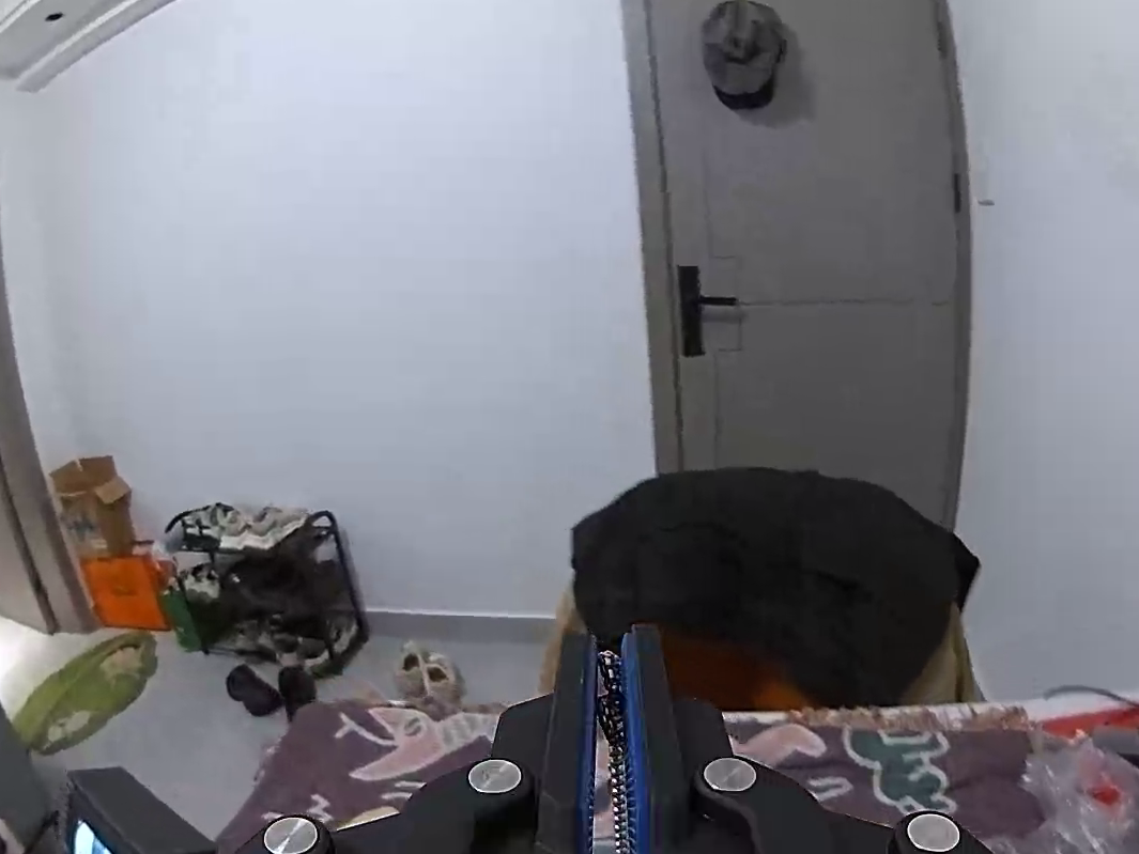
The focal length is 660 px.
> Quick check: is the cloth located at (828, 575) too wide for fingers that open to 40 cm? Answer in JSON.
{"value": false}
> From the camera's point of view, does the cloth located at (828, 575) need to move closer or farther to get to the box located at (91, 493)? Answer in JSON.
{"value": "farther"}
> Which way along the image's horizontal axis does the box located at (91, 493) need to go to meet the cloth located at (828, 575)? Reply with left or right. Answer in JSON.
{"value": "right"}
